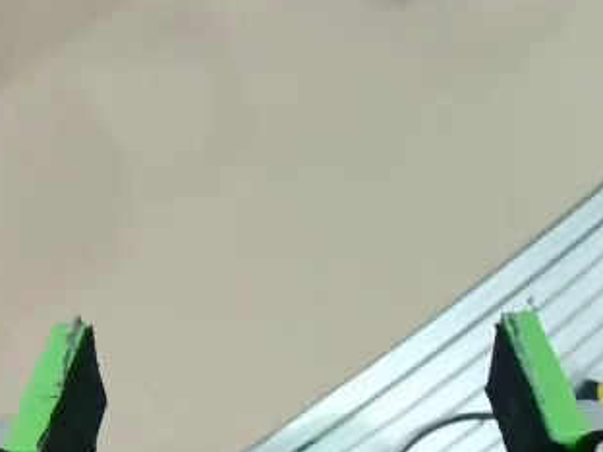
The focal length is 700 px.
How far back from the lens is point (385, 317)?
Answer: 43.1 centimetres
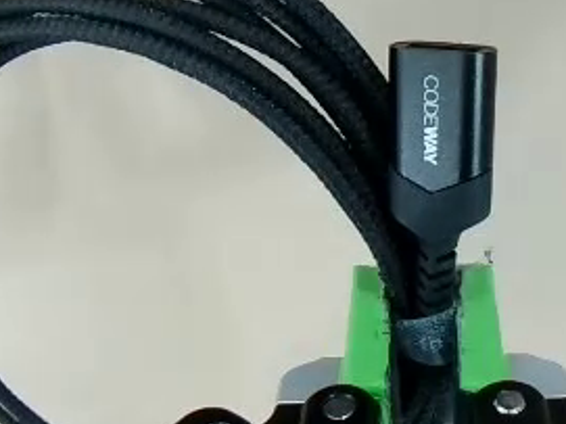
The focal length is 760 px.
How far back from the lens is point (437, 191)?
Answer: 12.6 centimetres
